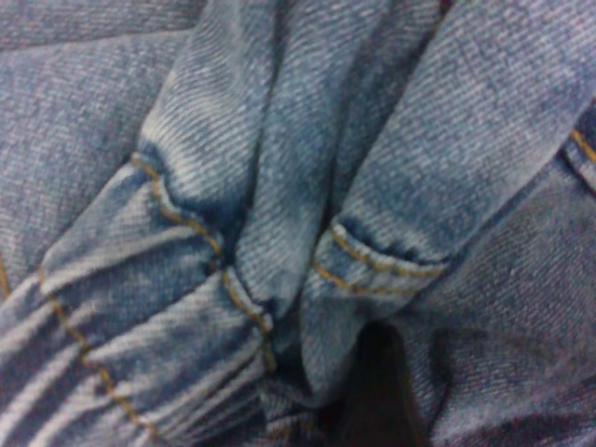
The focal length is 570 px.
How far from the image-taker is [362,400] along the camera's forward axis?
93 mm

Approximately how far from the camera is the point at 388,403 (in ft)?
0.302
